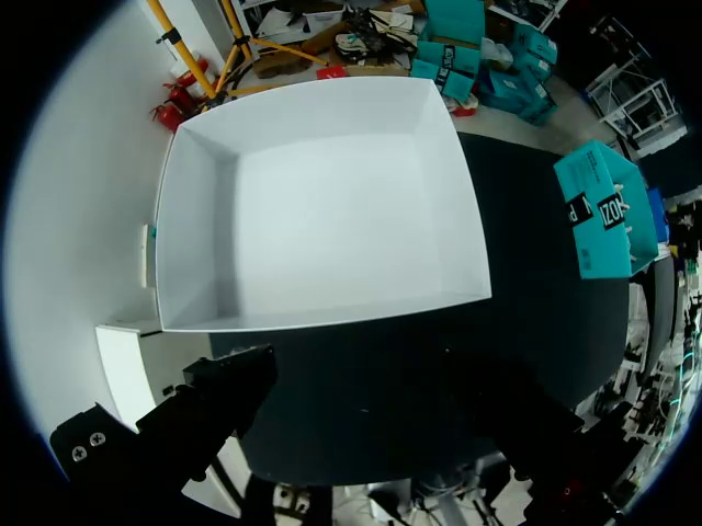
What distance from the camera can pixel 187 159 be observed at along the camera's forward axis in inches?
10.25

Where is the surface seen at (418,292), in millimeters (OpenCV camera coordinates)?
(93, 35, 345)

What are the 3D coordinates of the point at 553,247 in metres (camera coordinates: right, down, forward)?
(0.412, -0.047, 0.358)

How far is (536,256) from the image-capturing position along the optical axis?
35.5 centimetres

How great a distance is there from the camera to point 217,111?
23.3 centimetres

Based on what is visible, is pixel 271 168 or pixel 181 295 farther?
pixel 271 168

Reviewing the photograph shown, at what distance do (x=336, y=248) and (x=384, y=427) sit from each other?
0.32m

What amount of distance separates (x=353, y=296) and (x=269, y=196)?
213mm

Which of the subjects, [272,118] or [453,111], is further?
[453,111]

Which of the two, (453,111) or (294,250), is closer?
(294,250)

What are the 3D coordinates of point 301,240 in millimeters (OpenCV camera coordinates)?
(-87, -44, 347)

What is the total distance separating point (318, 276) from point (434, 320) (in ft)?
0.63

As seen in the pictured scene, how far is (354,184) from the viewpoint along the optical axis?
0.35 metres

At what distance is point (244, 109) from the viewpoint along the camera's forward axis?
0.25m

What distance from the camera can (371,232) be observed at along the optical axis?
35.0 cm

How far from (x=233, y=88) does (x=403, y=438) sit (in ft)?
5.71

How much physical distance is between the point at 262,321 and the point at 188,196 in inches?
9.00

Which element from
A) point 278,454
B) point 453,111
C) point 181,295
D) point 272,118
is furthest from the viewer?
point 453,111

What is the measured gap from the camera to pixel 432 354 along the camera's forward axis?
1.116ft

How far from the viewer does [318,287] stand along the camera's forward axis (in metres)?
0.34

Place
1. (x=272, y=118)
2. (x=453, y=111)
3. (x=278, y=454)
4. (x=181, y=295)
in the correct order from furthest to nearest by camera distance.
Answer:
1. (x=453, y=111)
2. (x=278, y=454)
3. (x=272, y=118)
4. (x=181, y=295)

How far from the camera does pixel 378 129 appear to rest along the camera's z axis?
0.35 metres

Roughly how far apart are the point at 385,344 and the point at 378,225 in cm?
18.3
